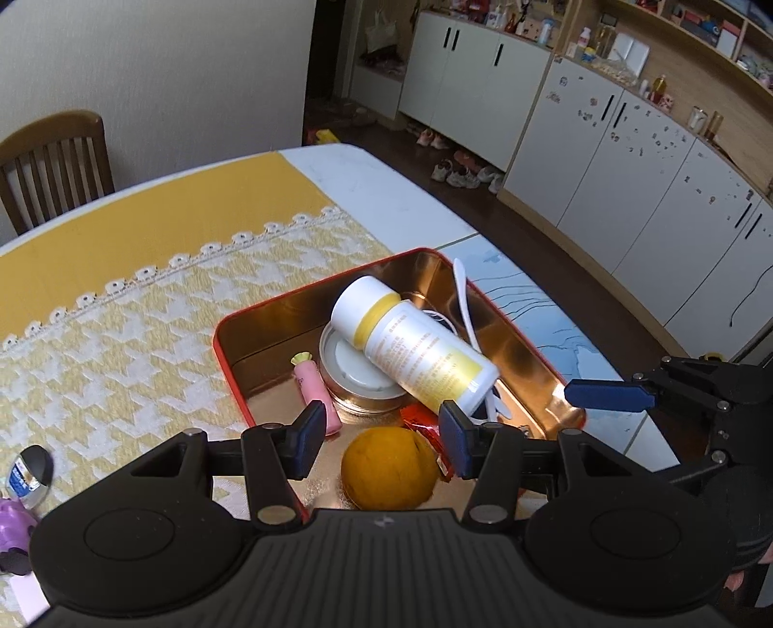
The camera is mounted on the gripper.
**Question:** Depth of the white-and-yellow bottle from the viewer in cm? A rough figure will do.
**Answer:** ~21 cm

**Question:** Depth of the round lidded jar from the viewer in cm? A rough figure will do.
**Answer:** ~24 cm

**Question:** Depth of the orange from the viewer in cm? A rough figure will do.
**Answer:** ~17 cm

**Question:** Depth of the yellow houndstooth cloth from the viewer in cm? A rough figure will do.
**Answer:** ~25 cm

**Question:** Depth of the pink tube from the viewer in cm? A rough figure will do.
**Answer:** ~23 cm

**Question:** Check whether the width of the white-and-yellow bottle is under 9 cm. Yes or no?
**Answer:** yes

